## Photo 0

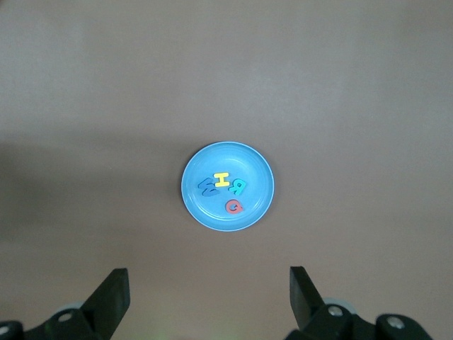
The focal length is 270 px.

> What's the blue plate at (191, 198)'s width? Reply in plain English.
About 19.8 centimeters across.
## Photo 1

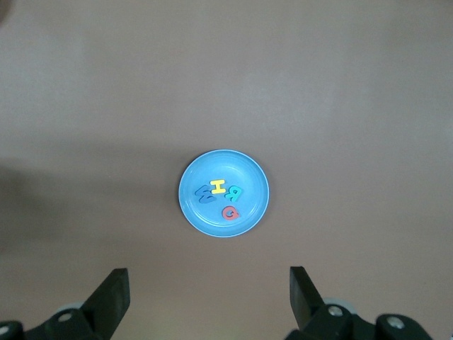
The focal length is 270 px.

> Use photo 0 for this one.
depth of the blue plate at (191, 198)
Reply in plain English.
The depth is 59.6 centimeters.
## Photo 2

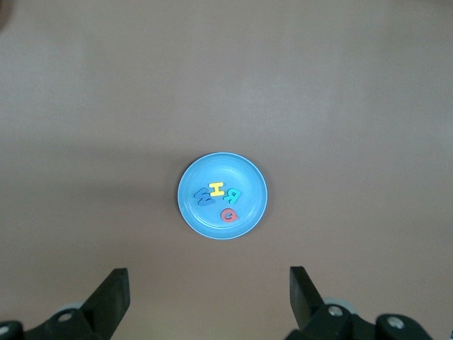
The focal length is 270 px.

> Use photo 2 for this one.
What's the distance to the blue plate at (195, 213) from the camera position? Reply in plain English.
62.2 centimeters or so.
